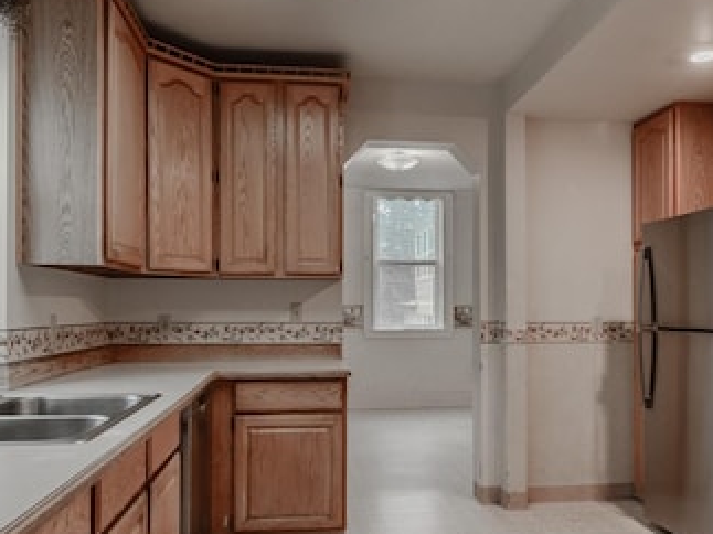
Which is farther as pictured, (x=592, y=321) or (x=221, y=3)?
(x=592, y=321)

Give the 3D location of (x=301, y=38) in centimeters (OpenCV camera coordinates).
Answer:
(-27, -114, 359)

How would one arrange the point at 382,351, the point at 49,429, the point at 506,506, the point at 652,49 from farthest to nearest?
the point at 382,351
the point at 506,506
the point at 652,49
the point at 49,429

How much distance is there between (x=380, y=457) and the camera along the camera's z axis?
5.27 meters

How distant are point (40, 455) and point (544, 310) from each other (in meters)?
3.17

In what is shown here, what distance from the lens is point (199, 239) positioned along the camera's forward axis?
356cm

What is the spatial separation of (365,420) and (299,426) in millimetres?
3933

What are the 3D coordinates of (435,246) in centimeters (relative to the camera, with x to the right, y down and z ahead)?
(94, -23, 790)

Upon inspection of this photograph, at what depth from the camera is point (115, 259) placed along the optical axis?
289 cm

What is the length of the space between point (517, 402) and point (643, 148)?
168cm

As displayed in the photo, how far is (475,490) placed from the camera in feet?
13.2

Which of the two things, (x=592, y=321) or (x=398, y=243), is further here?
(x=398, y=243)

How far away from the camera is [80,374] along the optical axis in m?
3.16

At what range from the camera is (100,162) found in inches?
110

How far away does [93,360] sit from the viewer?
3483 mm

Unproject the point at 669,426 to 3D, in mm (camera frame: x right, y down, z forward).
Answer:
(1588, 810, 3258)

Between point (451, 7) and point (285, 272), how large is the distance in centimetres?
153

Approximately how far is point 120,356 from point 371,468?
205 centimetres

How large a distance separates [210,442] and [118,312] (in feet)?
3.62

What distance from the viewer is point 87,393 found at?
2.39m

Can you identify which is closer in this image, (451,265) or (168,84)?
(168,84)

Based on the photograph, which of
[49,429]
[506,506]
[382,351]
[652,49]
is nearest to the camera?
[49,429]

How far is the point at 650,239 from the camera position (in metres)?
3.53
